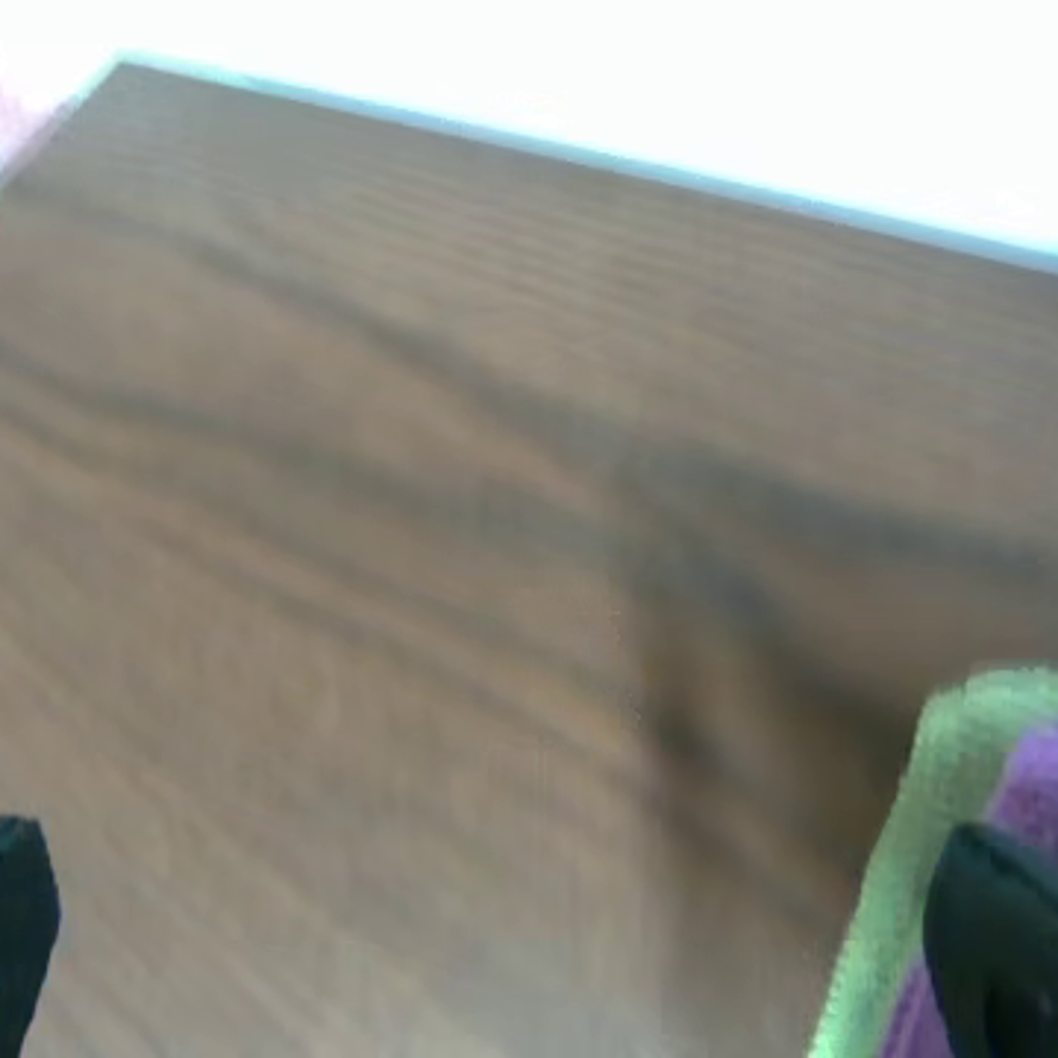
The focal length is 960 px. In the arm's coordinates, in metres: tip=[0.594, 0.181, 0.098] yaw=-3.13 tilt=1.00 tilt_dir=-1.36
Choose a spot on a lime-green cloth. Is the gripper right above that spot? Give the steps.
Lime-green cloth: pixel (1018, 700)
Going straight down, the gripper lands at: (626, 959)
Gap right in the picture ~ 0.072 m
Gap up in the picture ~ 0.037 m
Picture right, in the arm's axes = (cos(yaw), sin(yaw)) = (cos(-3.13), sin(-3.13)) = (-1.000, -0.012)
Picture up, in the arm's axes = (-sin(yaw), cos(yaw)) = (0.012, -1.000)
Move = gap right * picture right + gap up * picture up = 0.072 * (-1.000, -0.012) + 0.037 * (0.012, -1.000) = (-0.072, -0.038) m
Goal = tip + move = (0.594, 0.181) + (-0.072, -0.038) = (0.522, 0.143) m
Length of the move = sqrt((-0.072)**2 + (-0.038)**2) = 0.081 m
Lined up (within 0.02 m)? 0.081 >= 0.02, so no
